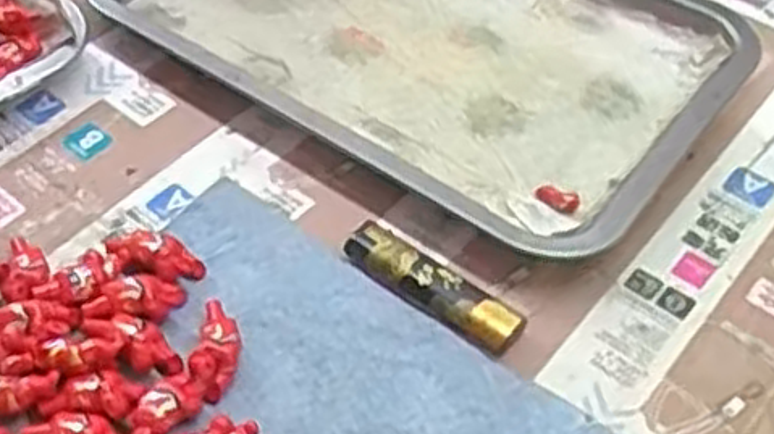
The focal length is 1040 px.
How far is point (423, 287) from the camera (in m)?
0.435
